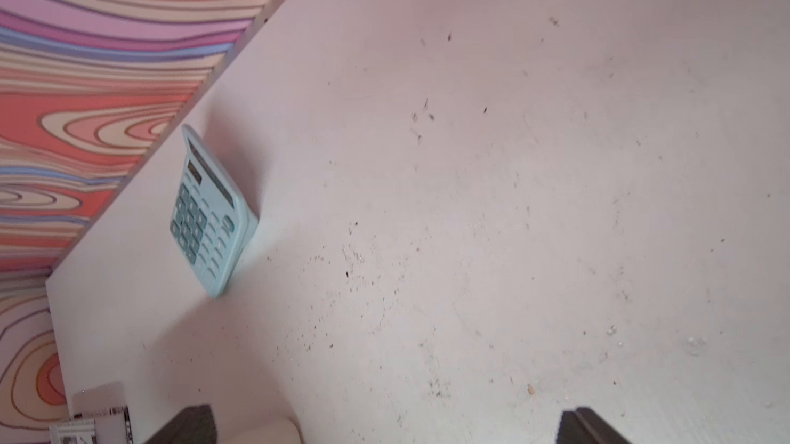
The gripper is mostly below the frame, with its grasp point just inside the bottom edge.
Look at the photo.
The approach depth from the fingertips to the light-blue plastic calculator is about 27.9 cm.
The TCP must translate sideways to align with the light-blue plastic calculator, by 19.5 cm to the left.
